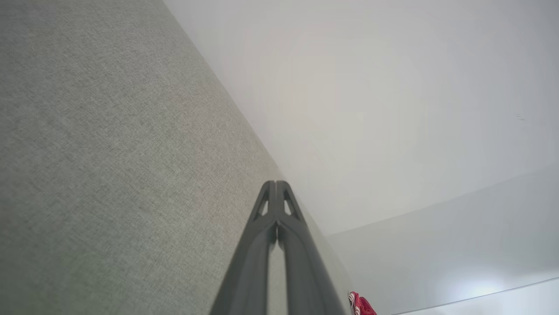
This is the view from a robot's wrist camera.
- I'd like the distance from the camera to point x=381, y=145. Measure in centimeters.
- 63.5 centimetres.
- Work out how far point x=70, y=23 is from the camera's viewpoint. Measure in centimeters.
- 18.4 centimetres.
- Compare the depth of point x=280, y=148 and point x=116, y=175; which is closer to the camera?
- Point x=116, y=175.
